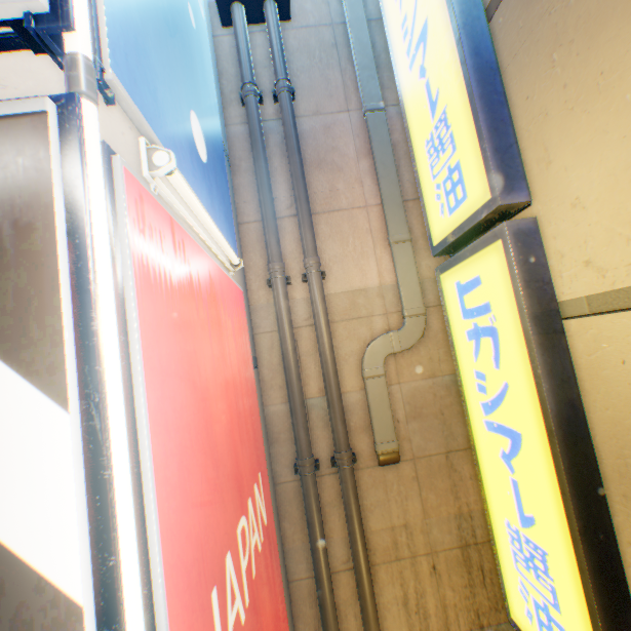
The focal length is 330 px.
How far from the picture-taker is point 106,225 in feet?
3.56

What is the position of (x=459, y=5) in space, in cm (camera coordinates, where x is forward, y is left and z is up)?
(329, -144, 312)

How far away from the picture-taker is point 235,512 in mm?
2123

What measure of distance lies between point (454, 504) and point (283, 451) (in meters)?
2.43

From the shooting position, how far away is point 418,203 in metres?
4.98

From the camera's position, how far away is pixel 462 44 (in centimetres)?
324

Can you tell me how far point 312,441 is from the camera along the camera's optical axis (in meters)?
4.50

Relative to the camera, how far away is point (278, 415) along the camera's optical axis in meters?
4.53

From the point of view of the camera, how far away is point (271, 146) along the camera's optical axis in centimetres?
502

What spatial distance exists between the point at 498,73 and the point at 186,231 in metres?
3.40

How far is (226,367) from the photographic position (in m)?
2.48

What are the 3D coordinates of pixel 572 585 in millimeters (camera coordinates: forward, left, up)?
(2861, -2253, -2369)

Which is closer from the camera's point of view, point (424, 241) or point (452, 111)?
point (452, 111)

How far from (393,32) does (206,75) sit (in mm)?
2992

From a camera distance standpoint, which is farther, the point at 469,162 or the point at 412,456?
the point at 412,456

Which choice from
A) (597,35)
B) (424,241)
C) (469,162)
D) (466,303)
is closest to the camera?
(597,35)

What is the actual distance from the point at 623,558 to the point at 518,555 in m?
1.22

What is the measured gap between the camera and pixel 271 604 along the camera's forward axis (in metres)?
2.75

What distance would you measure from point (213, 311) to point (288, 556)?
3.76 metres

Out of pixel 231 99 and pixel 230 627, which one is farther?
pixel 231 99

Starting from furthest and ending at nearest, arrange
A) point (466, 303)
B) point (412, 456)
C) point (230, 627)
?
1. point (412, 456)
2. point (466, 303)
3. point (230, 627)

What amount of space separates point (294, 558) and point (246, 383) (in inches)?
110

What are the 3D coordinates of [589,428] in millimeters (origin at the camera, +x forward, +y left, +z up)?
(2794, -2349, -967)
